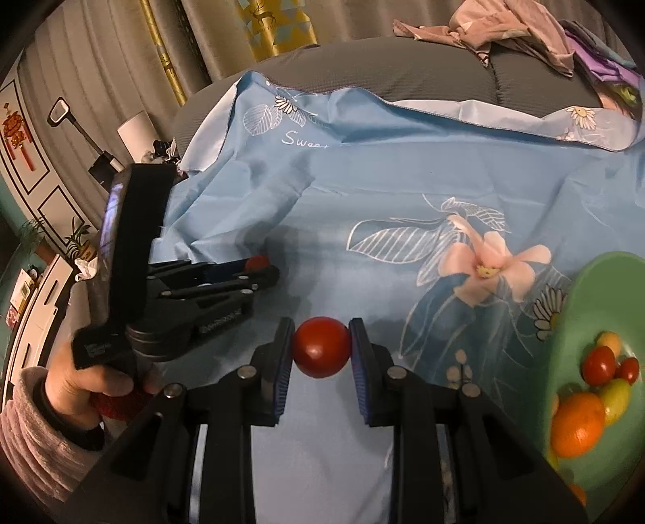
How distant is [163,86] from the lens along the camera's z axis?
0.734 meters

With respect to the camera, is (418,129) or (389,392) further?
(418,129)

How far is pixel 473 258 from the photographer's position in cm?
16.2

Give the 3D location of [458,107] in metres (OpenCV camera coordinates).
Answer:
(0.222, -0.258, 0.304)

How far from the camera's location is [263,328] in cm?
20.4

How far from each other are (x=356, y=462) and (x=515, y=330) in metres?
0.142

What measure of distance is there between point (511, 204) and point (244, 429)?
0.978 feet

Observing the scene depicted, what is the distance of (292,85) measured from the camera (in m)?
0.366

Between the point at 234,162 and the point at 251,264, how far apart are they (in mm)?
298

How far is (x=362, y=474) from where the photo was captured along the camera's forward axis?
11.1 centimetres

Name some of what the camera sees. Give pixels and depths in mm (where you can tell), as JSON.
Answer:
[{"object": "grey sofa", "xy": [403, 68], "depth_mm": 316}, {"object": "green bowl", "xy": [572, 306]}]

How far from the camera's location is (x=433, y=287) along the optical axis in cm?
17.0

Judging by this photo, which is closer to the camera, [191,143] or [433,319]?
[433,319]

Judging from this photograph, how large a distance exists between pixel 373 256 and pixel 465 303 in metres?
0.088

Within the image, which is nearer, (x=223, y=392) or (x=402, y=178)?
(x=223, y=392)

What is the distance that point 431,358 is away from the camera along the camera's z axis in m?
0.136

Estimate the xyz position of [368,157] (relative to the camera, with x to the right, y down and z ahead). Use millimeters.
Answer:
(68, -161, 348)

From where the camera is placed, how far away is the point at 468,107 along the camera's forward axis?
29.8 cm
